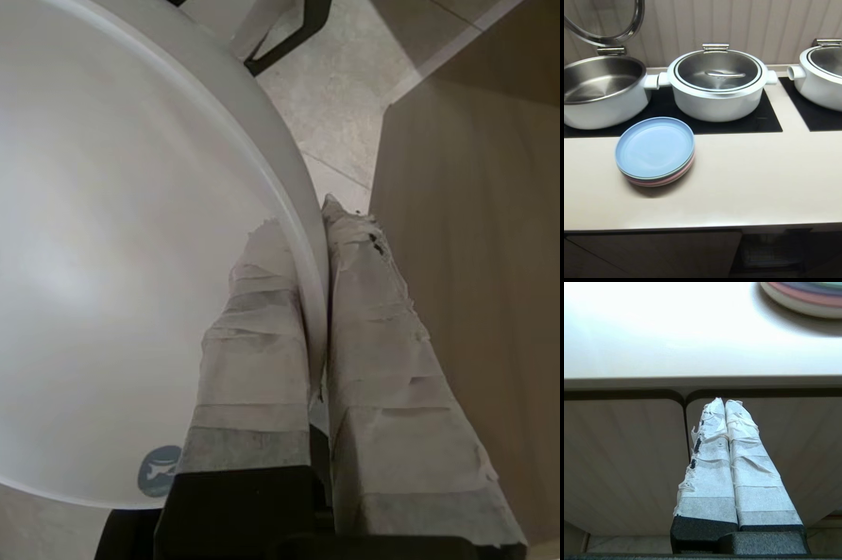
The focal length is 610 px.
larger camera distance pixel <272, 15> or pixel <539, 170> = Pixel <272, 15>.
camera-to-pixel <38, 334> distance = 206 mm.
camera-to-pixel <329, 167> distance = 1106 mm.
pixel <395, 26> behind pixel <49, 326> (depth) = 765 mm.
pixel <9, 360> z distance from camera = 204 mm.
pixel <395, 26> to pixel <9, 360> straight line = 926 mm.
